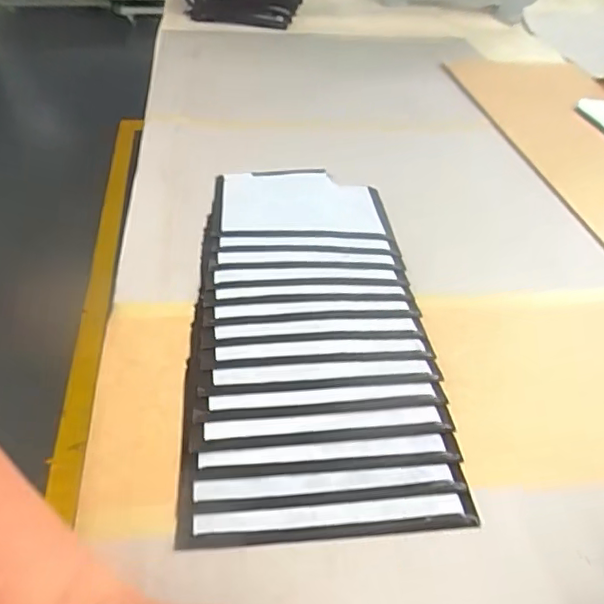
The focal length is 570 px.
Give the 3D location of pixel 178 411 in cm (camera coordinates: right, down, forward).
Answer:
(-8.1, 7.2, 37.8)

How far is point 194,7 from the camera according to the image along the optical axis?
3.233 feet

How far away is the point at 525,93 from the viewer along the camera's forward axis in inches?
29.96

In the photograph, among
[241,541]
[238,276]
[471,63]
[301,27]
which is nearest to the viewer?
[241,541]

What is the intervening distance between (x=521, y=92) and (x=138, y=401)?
653 millimetres

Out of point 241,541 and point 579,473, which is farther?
point 579,473

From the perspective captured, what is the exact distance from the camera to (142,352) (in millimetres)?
414

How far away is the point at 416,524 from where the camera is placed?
0.328 metres

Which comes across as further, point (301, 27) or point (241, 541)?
point (301, 27)

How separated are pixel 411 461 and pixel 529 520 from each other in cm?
7.4

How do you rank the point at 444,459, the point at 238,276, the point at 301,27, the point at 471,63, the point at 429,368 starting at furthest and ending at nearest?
the point at 301,27 → the point at 471,63 → the point at 238,276 → the point at 429,368 → the point at 444,459

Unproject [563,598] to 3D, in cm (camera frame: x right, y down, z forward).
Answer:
(13.9, 15.7, 30.4)

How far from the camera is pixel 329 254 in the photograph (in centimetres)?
50.1

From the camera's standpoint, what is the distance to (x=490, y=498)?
343mm

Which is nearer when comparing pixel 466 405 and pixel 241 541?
pixel 241 541

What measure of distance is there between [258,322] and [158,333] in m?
0.075

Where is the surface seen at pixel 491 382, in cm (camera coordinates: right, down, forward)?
(13.9, 5.9, 42.1)

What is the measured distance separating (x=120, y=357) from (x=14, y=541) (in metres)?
0.193

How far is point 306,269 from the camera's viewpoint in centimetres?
48.4

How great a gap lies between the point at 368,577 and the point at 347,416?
10.3 cm

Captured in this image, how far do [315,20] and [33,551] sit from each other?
3.196 feet

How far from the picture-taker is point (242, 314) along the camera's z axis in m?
0.444

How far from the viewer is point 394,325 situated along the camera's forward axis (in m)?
0.444
